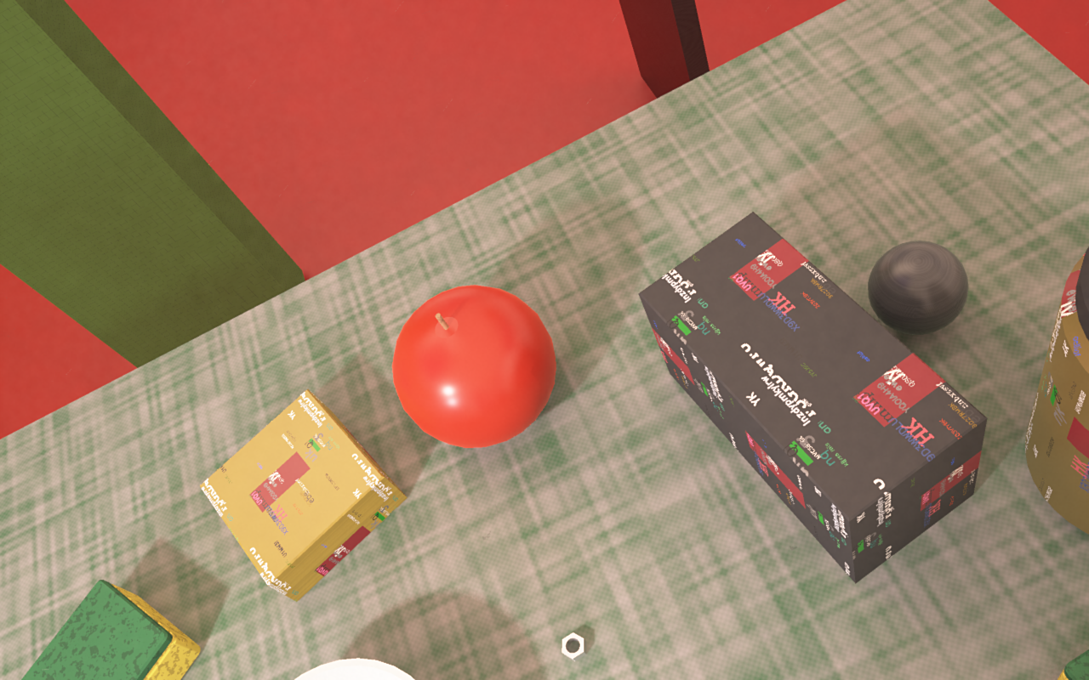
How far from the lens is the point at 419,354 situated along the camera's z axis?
0.439 m

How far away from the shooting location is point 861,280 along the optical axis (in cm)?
47.1

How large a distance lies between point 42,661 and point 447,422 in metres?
0.232

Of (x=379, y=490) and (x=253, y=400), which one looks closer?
(x=379, y=490)

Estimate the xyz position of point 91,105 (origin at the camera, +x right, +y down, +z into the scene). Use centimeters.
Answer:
(-54.8, -28.4, 115.9)

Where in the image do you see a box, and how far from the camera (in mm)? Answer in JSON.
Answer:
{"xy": [816, 394], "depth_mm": 367}

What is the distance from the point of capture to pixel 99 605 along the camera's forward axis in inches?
18.51

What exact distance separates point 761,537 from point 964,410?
4.38 inches

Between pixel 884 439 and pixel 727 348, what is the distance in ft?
0.233

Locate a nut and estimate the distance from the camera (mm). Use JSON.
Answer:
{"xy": [568, 642], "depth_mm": 419}

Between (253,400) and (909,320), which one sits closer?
(909,320)

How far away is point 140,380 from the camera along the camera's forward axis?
0.584 meters

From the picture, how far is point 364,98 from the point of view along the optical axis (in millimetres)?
1862

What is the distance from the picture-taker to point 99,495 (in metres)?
0.546

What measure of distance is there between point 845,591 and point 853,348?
0.344 ft

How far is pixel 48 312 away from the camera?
181.4 centimetres

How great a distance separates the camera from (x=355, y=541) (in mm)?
475

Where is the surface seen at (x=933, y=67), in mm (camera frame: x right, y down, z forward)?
(214, -150, 526)
